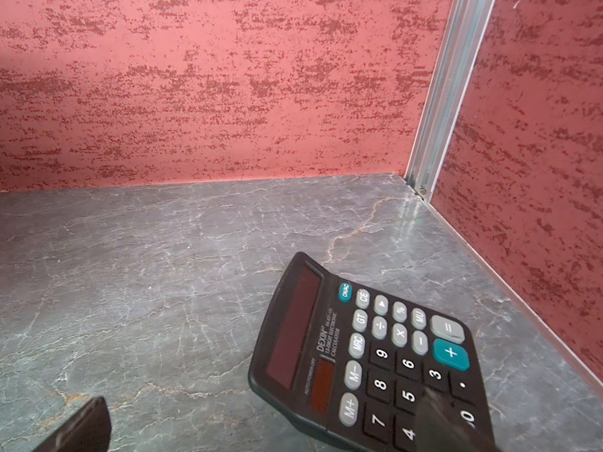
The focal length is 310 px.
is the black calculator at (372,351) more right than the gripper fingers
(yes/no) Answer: Yes
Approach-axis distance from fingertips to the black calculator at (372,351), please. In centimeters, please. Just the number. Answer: 9.5
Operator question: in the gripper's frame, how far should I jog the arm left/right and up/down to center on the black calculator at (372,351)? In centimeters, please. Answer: 7.6 to the right; 6.9 down
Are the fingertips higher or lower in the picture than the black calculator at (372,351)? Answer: Lower
